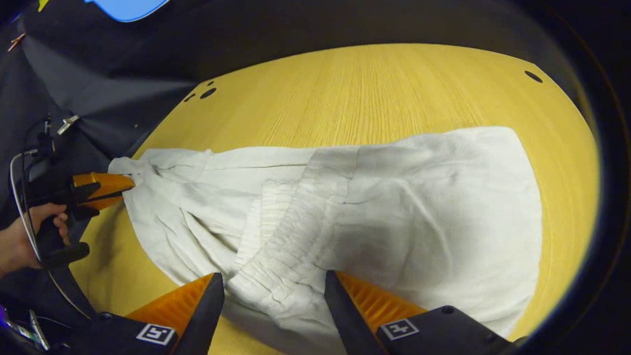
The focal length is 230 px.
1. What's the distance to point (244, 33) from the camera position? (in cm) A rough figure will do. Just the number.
45
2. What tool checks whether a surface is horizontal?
A spirit level
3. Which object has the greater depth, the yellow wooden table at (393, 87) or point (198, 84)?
point (198, 84)
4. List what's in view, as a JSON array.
["white garment", "wooden table", "black and orange grippers", "hand", "cables", "dark background"]
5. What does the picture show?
A white garment with a gathered elastic band lies on a light wooden table, with black and orange grippers around it and a hand at the left.
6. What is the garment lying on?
On the wooden table
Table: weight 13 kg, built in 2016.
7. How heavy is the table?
The table weighs 13 kg.
